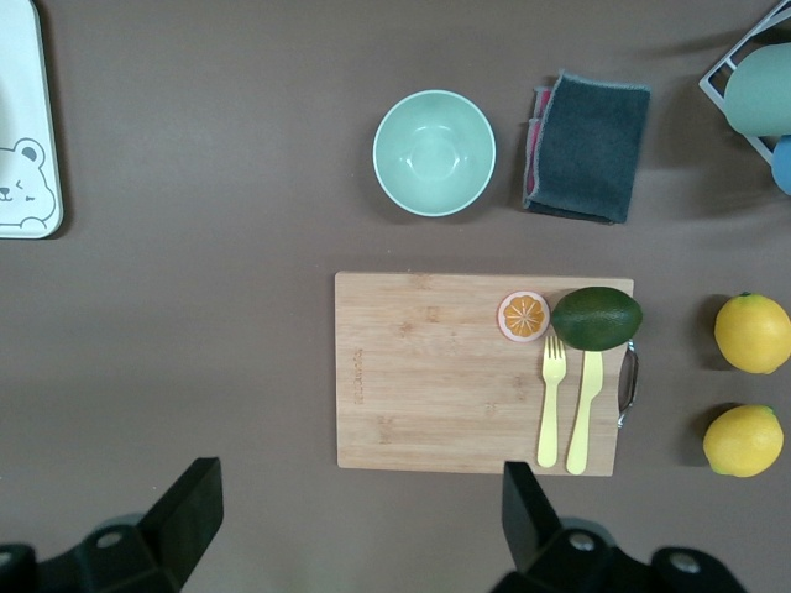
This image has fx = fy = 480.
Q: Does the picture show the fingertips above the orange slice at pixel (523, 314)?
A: No.
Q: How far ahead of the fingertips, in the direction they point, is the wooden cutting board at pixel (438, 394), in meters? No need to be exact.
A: 0.39 m.
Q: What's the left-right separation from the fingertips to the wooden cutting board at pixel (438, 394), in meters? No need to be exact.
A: Right 0.06 m.
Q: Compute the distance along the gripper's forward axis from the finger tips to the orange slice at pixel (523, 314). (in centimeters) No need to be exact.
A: 37 cm.
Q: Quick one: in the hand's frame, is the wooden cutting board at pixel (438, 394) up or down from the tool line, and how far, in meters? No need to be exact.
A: Down 0.10 m.
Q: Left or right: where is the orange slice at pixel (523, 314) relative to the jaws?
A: Right.
